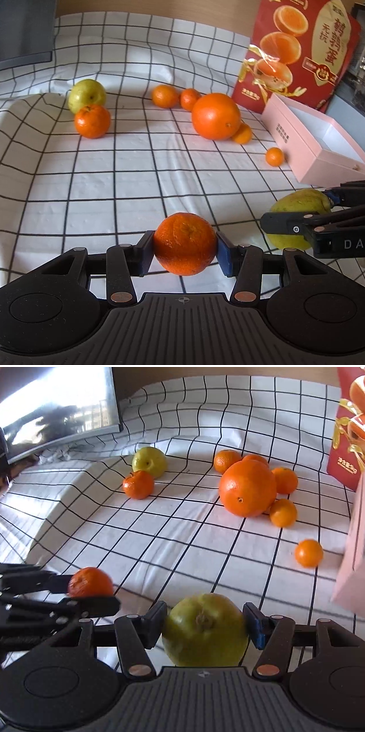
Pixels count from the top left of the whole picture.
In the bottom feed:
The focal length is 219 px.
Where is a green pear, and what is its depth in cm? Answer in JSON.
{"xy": [205, 629], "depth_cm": 10.3}
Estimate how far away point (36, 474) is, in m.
0.42
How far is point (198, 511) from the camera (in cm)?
28.1
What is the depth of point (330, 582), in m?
0.19
